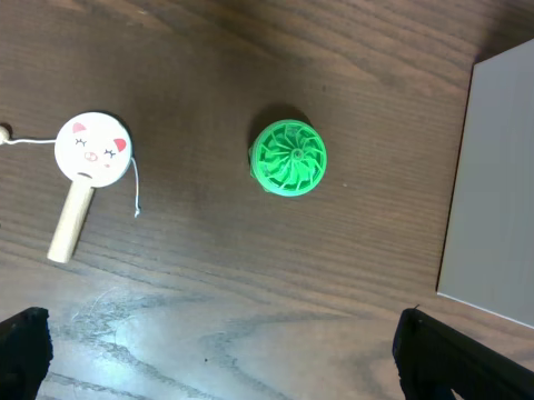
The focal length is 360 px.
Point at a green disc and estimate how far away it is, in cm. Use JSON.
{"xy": [287, 151], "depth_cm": 23.9}
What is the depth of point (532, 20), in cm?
29.4
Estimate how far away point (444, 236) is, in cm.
28.6
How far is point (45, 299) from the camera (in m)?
0.247
